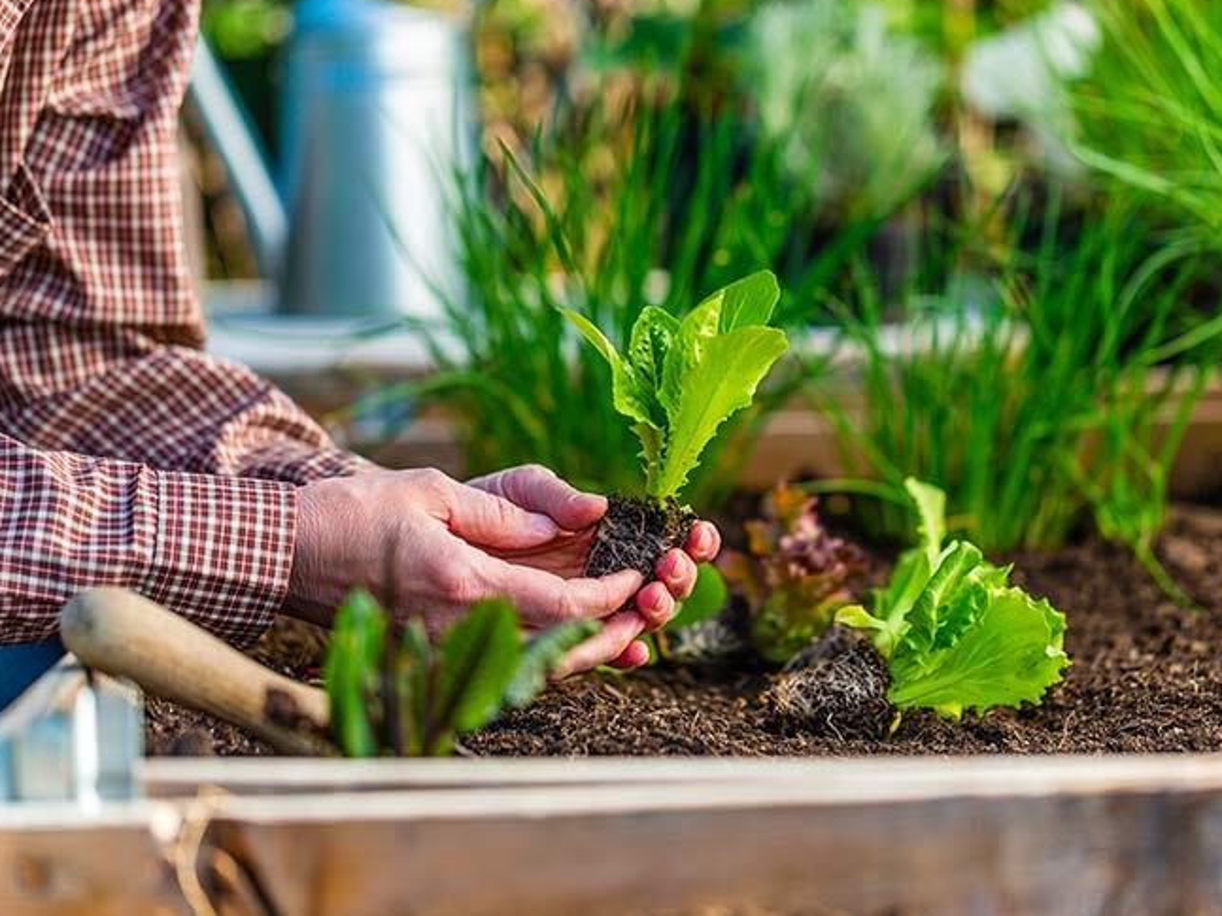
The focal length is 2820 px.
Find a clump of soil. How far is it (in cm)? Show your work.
Position in the image: (833, 686)
Edge pixels: (763, 697), (888, 680)
Size in the image = sqrt((888 - 763)^2 + (697 - 680)^2) = 126 px
Real size: about 6.0 cm
Depth = focal length * real size / size in the image = 2820 * 6.0 / 126 = 134.3 cm
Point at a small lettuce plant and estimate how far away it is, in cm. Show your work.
Position in the image: (678, 405)
Edge pixels: (611, 571), (750, 276)
Size in the image = sqrt((750 - 611)^2 + (571 - 276)^2) = 326 px
Real size: about 14.6 cm
Depth = focal length * real size / size in the image = 2820 * 14.6 / 326 = 126.3 cm
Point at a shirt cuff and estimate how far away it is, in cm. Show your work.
Position in the image: (220, 550)
Edge pixels: (184, 474), (259, 635)
Size in the image = sqrt((259 - 184)^2 + (635 - 474)^2) = 178 px
Real size: about 8.3 cm
Depth = focal length * real size / size in the image = 2820 * 8.3 / 178 = 131.5 cm
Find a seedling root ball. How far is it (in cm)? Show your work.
Position in the image: (637, 535)
Edge pixels: (586, 561), (688, 510)
Size in the image = sqrt((688 - 586)^2 + (561 - 510)^2) = 114 px
Real size: about 5.4 cm
Depth = focal length * real size / size in the image = 2820 * 5.4 / 114 = 133.6 cm
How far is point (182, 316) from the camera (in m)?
1.568
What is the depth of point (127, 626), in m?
1.120
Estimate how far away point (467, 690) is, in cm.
112.4
